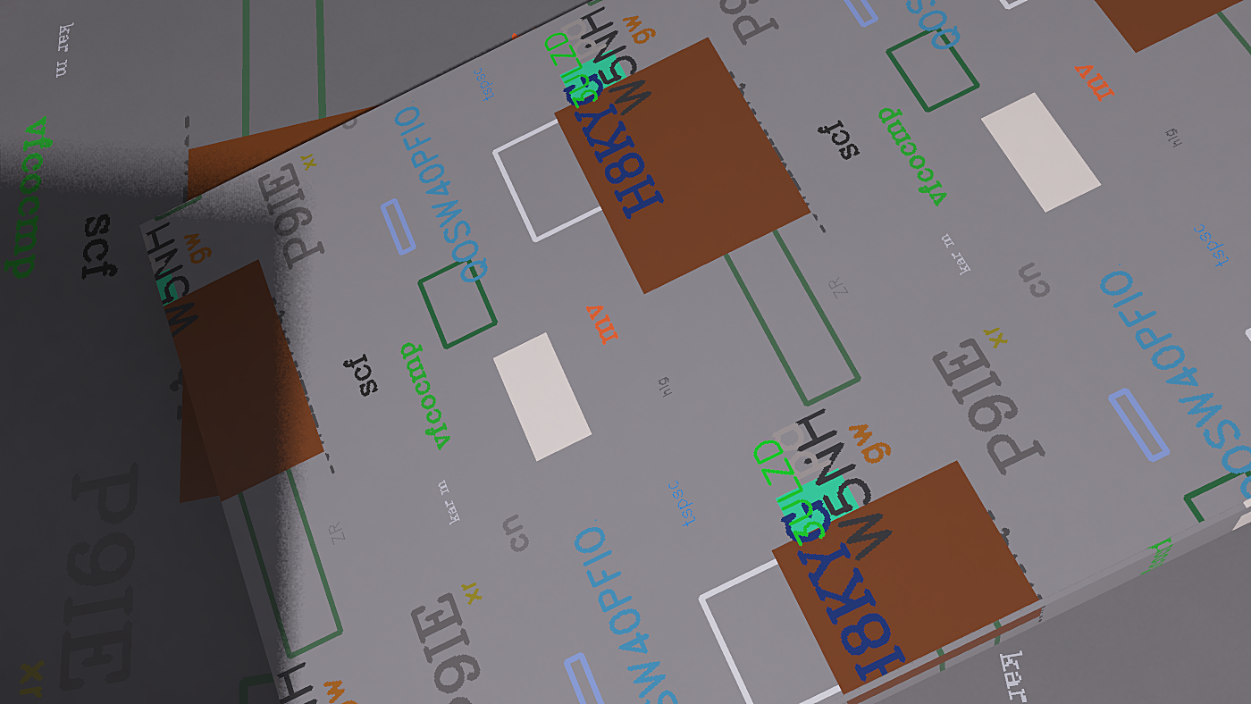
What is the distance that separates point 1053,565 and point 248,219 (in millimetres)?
177

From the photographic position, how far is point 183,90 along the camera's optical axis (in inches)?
12.99

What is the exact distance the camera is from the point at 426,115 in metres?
0.293

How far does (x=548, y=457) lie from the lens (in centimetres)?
25.5

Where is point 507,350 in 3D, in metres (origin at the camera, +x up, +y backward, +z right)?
(0.000, -0.266, -0.023)

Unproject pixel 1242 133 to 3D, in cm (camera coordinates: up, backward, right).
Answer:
(4.0, -25.1, 11.3)

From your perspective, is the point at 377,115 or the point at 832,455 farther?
the point at 377,115

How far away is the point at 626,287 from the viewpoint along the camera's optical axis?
0.872 feet

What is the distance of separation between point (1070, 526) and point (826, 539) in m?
0.041

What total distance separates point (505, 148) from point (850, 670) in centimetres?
12.8

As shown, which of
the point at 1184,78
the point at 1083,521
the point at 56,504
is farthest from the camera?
the point at 56,504

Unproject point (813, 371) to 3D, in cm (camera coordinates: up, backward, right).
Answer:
(-0.4, -25.1, 3.4)

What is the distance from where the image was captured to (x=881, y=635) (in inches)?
9.01

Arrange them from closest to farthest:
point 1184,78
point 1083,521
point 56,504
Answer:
1. point 1083,521
2. point 1184,78
3. point 56,504

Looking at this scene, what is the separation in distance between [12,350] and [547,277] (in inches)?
5.13

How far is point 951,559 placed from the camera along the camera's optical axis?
9.11 inches

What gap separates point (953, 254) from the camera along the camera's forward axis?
0.254m

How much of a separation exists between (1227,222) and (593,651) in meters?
0.136

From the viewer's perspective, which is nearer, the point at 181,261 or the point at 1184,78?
the point at 1184,78

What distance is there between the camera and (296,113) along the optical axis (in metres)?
0.320

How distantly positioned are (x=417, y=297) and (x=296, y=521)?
0.050m

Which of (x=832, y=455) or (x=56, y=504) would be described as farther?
(x=56, y=504)

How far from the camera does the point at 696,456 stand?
249 millimetres
